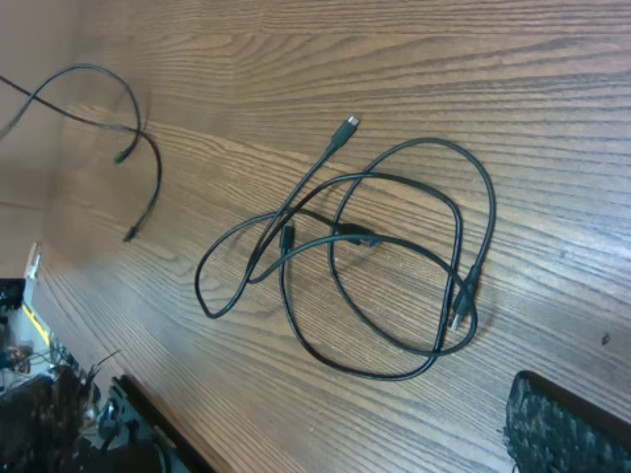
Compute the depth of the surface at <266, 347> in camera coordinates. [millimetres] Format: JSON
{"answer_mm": 444}
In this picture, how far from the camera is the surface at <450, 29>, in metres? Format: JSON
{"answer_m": 0.341}
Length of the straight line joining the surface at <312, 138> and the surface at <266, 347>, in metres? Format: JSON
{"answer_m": 0.220}
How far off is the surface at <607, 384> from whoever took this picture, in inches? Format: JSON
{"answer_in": 10.5}
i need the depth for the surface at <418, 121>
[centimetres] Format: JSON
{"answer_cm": 35.3}
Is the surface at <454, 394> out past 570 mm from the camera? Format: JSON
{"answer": false}
